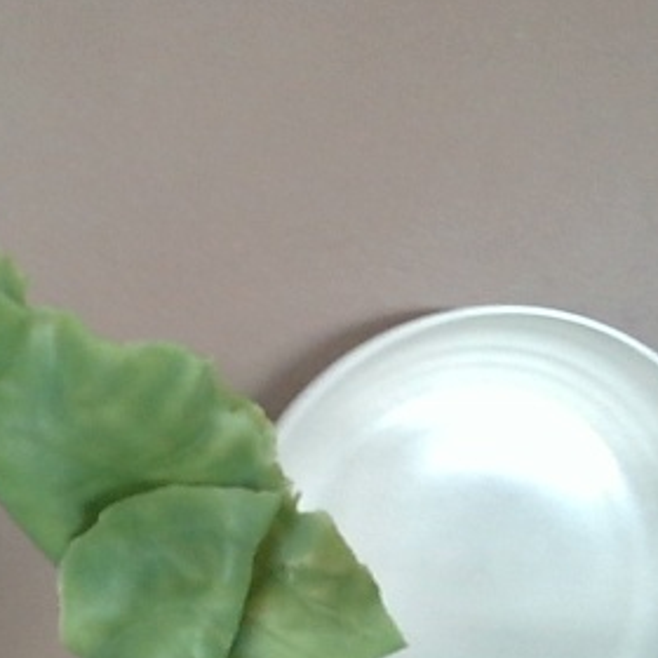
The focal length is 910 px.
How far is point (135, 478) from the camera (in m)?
0.129
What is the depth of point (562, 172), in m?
0.336
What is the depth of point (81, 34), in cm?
30.9
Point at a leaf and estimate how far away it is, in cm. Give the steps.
Pixel: (104, 438)
Edges: (45, 554), (261, 412)
Size in pixels = sqrt((261 - 45)**2 + (554 - 412)**2) = 258 px
True size ~ 3.8 cm
Depth = focal length * true size / size in pixels = 910 * 3.8 / 258 = 13.4 cm
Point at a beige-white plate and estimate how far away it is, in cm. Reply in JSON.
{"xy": [539, 581], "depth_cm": 34.1}
